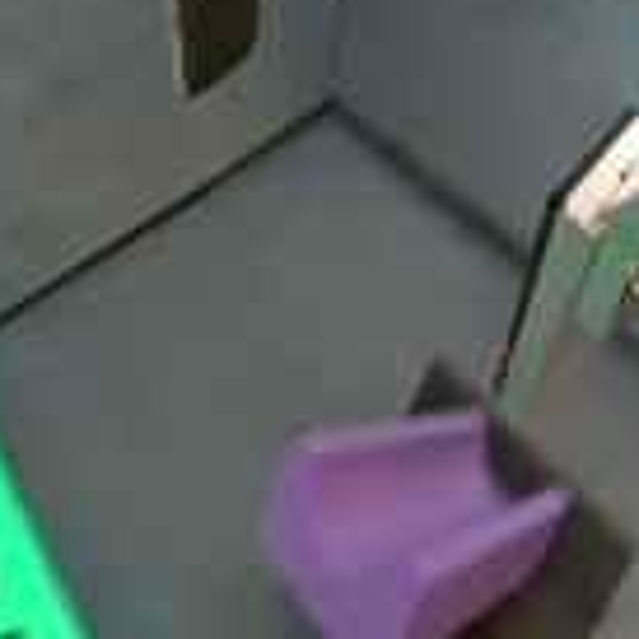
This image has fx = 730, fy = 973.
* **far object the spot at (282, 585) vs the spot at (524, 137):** spot at (524, 137)
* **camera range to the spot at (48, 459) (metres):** 0.389
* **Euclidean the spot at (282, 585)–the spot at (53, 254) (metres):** 0.219
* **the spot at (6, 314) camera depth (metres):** 0.445
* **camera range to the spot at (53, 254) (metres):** 0.452
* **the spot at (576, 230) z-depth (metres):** 0.106
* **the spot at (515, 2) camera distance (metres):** 0.499
